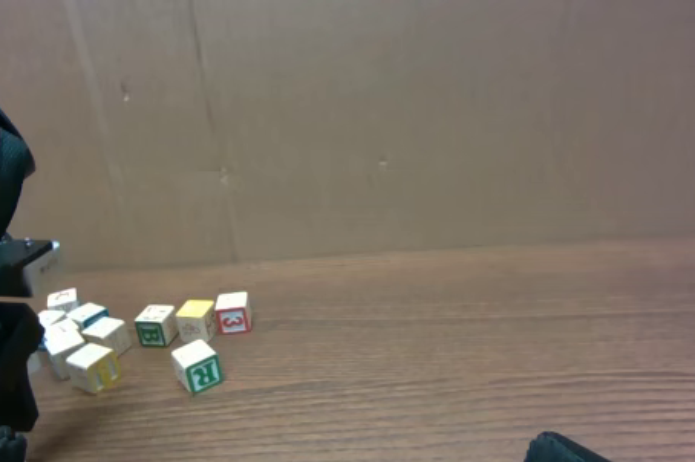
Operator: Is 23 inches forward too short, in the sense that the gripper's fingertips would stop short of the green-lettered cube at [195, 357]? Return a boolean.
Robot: false
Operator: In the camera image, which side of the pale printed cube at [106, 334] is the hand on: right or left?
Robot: right
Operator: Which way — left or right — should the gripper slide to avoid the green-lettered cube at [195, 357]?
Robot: right
